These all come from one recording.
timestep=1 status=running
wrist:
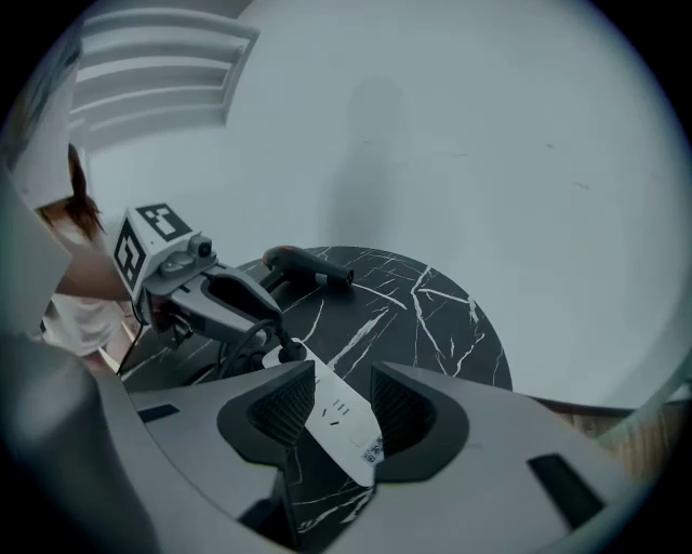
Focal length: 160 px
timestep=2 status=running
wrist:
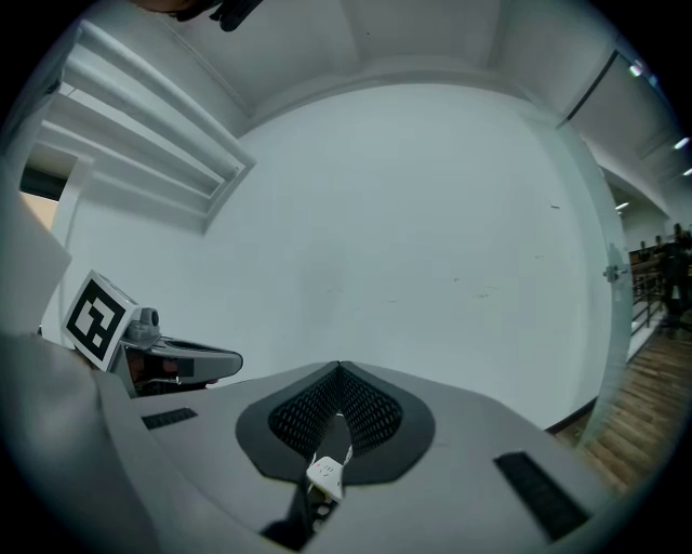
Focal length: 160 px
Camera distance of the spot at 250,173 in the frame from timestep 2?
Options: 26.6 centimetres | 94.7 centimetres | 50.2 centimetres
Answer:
94.7 centimetres
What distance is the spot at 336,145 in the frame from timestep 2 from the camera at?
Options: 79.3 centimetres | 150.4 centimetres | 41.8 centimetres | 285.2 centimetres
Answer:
79.3 centimetres
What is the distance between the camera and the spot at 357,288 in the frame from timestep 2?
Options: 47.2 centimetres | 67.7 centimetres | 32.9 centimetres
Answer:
67.7 centimetres
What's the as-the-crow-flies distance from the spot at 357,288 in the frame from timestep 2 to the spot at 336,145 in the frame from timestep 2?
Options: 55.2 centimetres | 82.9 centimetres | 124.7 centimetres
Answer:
82.9 centimetres
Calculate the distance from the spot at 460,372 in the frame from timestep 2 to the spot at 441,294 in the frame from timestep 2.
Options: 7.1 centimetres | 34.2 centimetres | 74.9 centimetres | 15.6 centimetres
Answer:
34.2 centimetres
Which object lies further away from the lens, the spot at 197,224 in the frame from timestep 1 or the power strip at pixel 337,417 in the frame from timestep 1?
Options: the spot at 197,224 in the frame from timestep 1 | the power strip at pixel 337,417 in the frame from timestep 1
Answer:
the spot at 197,224 in the frame from timestep 1
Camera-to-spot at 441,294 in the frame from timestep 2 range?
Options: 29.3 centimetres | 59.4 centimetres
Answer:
59.4 centimetres
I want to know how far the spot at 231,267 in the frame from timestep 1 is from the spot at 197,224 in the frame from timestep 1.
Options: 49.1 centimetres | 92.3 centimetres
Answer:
92.3 centimetres
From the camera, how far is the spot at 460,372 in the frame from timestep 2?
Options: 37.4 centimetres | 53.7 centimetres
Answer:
53.7 centimetres
